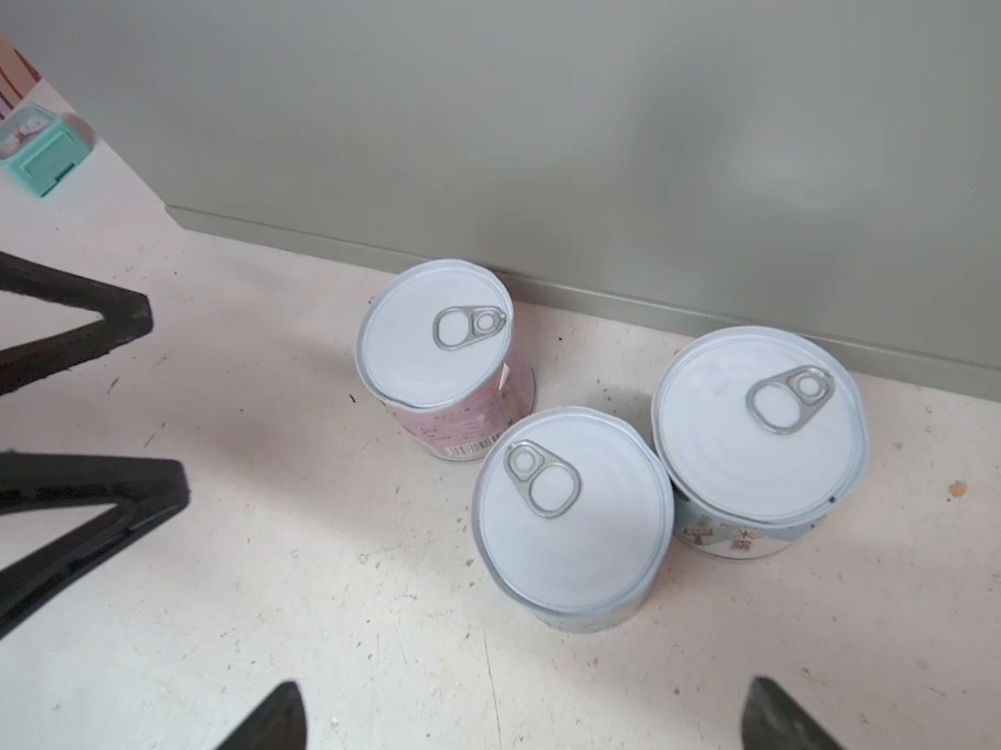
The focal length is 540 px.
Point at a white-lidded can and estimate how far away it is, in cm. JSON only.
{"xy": [758, 408], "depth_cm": 20.2}
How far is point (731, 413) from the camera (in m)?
0.203
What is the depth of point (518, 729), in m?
0.228
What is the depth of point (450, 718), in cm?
23.5
